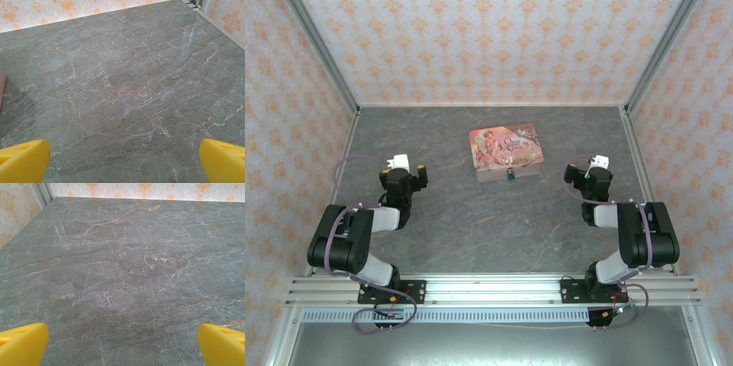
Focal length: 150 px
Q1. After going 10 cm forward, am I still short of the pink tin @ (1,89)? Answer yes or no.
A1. Yes

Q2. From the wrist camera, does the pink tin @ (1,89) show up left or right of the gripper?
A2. Left

